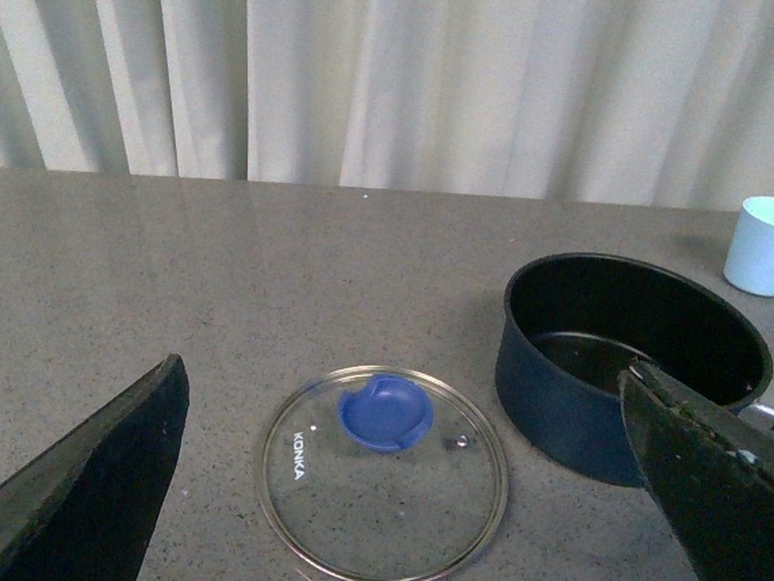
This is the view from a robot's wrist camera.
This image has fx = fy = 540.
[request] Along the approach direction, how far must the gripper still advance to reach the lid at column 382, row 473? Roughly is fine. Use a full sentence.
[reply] The approach-axis offset between the TCP and the lid at column 382, row 473 is 16 cm.
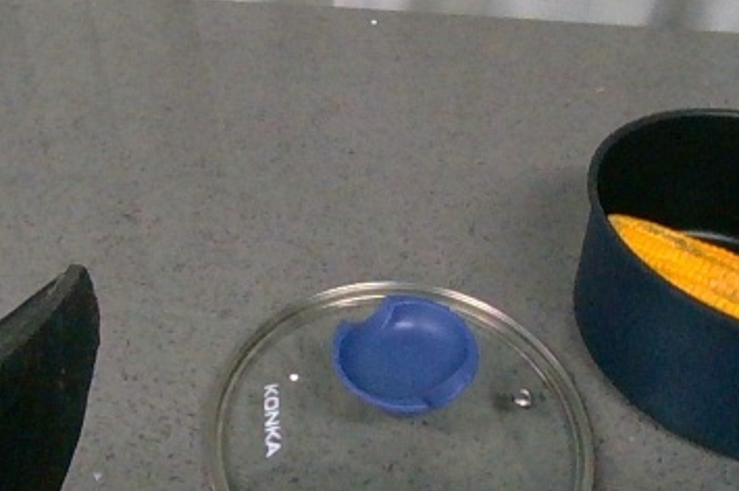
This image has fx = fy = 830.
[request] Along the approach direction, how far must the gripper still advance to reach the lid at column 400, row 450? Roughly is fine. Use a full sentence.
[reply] The approach-axis offset between the TCP and the lid at column 400, row 450 is 16 cm.
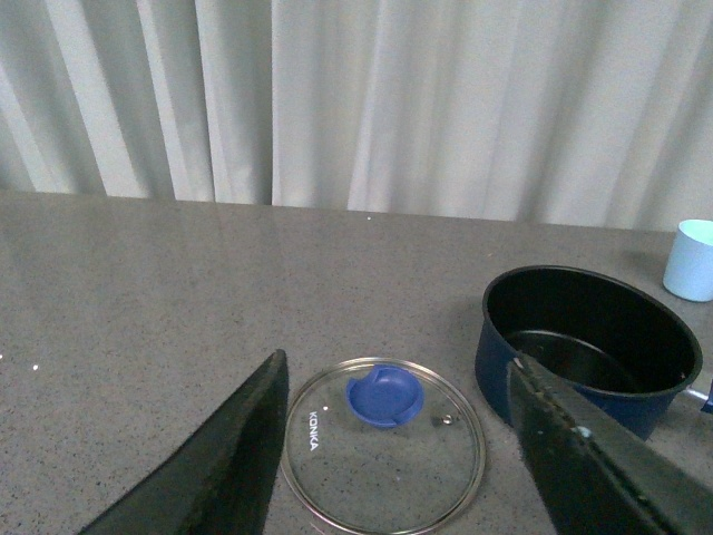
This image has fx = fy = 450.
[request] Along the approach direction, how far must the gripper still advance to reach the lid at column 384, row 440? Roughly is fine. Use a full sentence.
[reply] The approach-axis offset between the TCP and the lid at column 384, row 440 is 17 cm.
